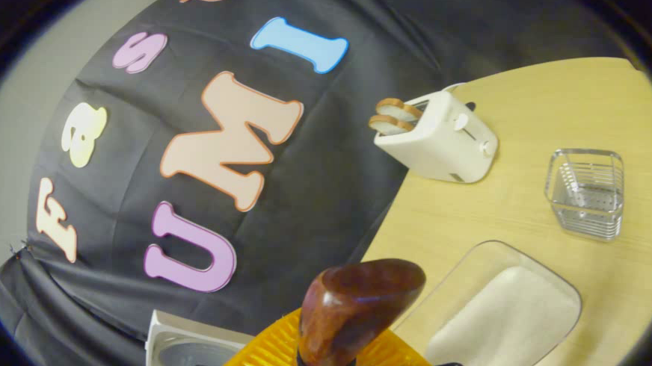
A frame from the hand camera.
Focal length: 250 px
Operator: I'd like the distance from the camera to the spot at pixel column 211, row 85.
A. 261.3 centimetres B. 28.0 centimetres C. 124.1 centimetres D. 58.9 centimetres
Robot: D
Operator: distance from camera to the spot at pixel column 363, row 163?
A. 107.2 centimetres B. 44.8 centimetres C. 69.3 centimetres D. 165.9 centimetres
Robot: C
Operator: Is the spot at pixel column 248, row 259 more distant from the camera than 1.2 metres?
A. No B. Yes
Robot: A
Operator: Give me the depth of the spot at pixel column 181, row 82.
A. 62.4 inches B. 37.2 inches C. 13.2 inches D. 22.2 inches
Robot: D
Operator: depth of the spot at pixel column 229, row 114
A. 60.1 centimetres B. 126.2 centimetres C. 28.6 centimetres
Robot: A
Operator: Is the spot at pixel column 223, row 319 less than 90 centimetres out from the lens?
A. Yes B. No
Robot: A
